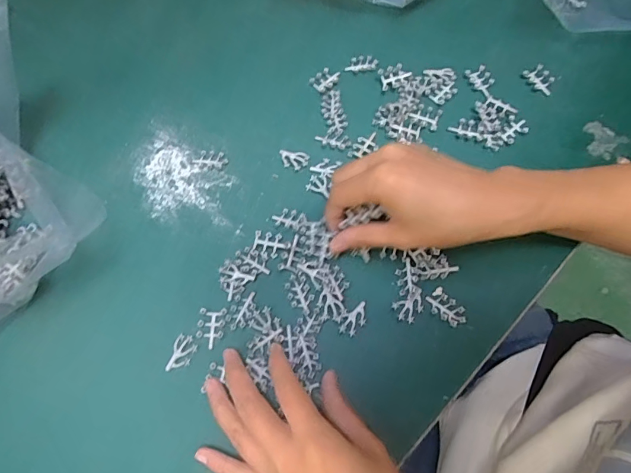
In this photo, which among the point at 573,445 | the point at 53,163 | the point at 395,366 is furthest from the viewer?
the point at 53,163

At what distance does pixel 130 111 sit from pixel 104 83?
40 millimetres

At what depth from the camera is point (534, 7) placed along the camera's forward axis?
1.358 feet

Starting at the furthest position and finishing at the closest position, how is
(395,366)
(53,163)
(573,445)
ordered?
(53,163)
(395,366)
(573,445)

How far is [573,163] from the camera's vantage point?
1.156ft

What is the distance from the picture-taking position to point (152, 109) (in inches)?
14.88

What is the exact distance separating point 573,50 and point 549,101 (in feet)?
0.186

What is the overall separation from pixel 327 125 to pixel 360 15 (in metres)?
0.124

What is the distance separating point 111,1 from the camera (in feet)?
1.385

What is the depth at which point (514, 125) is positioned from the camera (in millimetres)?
360

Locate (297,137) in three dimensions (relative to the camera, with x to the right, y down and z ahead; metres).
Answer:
(-0.015, -0.083, 0.362)

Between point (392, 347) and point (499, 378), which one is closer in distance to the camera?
point (392, 347)

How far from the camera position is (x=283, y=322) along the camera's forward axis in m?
0.308

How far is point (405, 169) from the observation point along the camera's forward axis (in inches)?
10.45

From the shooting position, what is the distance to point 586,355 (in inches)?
13.32

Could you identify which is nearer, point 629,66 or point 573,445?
point 573,445

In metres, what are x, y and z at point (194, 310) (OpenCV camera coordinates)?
(-0.088, 0.054, 0.315)

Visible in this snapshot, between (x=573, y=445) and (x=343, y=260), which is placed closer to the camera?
(x=573, y=445)

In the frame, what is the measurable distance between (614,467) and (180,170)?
0.335 meters

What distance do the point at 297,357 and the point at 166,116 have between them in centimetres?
23.4

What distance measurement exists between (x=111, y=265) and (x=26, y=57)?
0.221 metres

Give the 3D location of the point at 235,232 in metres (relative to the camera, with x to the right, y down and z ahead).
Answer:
(-0.062, -0.003, 0.337)

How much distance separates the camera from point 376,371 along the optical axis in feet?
0.980
